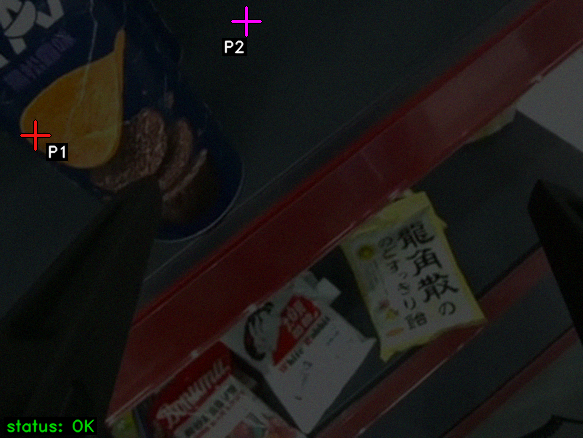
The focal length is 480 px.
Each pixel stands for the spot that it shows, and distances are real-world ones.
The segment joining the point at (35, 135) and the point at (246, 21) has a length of 7.3 in.
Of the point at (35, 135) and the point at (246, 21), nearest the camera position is the point at (35, 135).
